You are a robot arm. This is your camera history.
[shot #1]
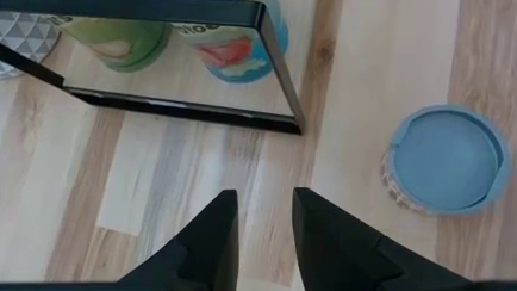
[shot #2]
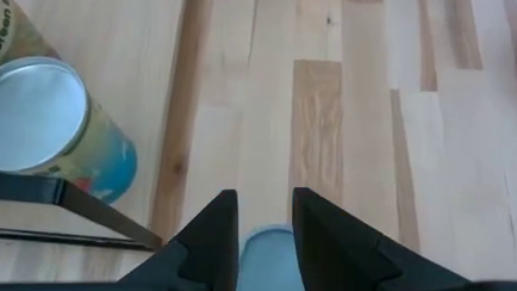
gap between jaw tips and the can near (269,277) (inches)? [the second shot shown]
6.4 inches
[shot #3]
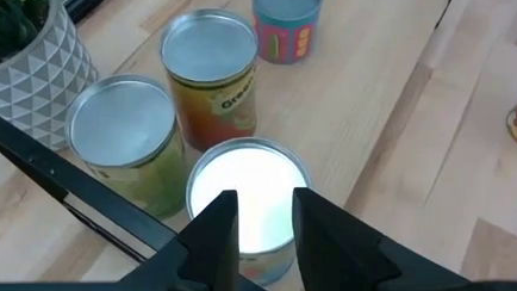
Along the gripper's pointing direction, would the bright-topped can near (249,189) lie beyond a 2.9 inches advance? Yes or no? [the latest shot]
yes
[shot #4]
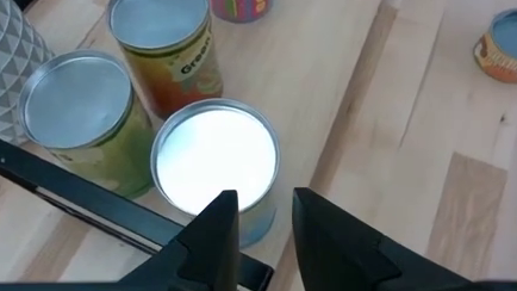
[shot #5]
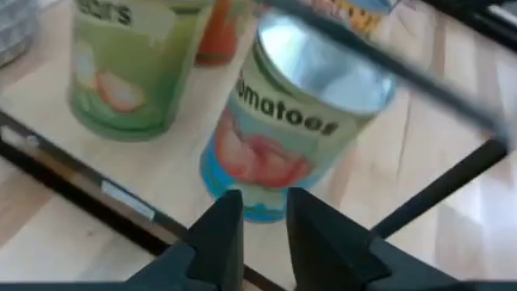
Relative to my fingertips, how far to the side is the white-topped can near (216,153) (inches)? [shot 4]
0.7 inches to the left
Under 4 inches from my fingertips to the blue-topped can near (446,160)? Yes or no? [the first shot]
no
